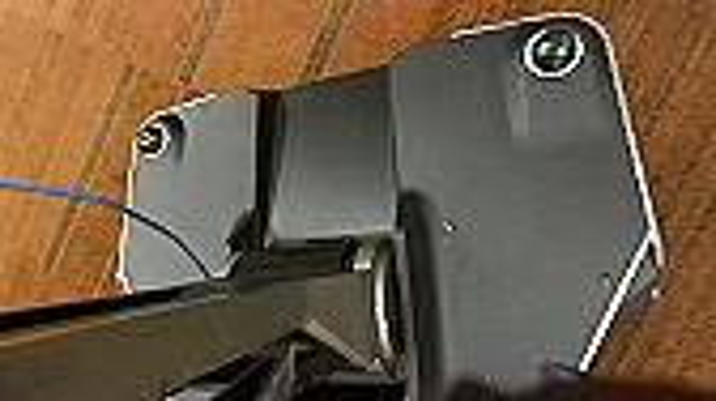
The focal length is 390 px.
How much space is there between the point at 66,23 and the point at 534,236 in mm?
1307

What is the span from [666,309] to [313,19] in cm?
80.8

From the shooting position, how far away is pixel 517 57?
0.405 m

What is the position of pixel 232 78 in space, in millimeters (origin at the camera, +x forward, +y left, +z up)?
(870, 282, 275)

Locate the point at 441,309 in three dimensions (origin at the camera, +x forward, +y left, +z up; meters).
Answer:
(0.376, -0.082, -0.106)

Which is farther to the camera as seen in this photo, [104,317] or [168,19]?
[168,19]

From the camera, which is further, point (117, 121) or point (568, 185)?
point (117, 121)

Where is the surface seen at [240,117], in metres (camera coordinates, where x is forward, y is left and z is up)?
(0.533, 0.161, 0.115)

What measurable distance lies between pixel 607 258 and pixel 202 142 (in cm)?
50.9

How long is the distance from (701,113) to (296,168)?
598 mm

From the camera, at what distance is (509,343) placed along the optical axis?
358 mm

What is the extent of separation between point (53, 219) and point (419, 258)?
1.086 meters

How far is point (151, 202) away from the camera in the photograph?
1.846 feet

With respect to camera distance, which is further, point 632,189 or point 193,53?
point 193,53

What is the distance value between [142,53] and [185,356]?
1029 mm

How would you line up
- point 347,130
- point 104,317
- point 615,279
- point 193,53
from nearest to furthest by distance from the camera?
point 104,317
point 615,279
point 347,130
point 193,53

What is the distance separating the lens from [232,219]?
19.91 inches

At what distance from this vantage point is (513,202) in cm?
38.4

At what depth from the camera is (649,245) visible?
345 millimetres

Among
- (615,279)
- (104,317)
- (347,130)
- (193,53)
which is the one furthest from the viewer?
(193,53)

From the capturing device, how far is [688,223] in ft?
1.864

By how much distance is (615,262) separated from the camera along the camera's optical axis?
1.143 ft

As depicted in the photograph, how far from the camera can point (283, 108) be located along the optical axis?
54.1 centimetres
